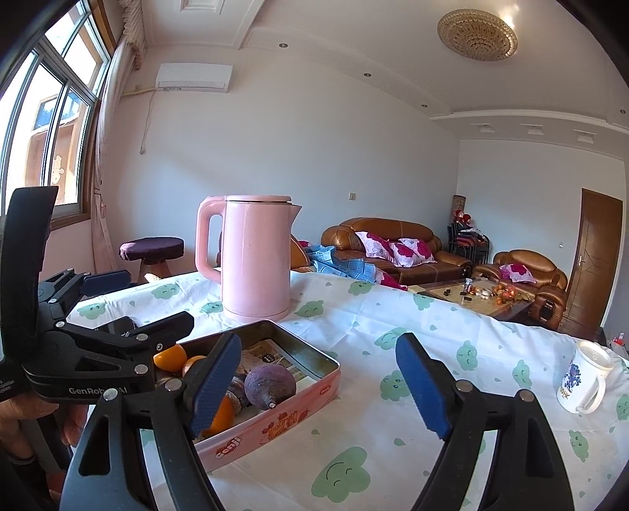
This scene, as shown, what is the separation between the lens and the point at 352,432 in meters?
0.214

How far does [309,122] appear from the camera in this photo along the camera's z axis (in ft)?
8.011

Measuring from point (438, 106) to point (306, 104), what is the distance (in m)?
2.203

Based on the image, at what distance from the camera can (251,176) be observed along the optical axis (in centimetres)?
234.4

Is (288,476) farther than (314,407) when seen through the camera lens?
No

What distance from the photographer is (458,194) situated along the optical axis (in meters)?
4.007

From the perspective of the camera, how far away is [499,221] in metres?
3.283

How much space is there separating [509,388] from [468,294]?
5.457 ft

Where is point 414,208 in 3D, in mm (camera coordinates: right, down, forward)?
(1548, -987, 3545)

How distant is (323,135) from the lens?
2572 mm

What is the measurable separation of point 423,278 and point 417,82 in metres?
2.642

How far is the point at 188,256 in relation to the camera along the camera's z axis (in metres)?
2.252

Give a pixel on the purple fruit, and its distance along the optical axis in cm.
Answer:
(269, 381), 20.7 cm

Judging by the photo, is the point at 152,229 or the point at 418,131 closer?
the point at 152,229

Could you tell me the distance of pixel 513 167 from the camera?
9.429ft

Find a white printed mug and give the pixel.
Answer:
(586, 377)

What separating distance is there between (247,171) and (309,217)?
910 mm

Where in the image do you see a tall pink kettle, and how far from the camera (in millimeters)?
(256, 256), 408 millimeters

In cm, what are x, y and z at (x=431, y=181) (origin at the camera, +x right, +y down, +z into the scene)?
(195.3, -152.6, 361.1)

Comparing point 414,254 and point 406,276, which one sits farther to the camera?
point 414,254

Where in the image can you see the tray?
(283, 425)
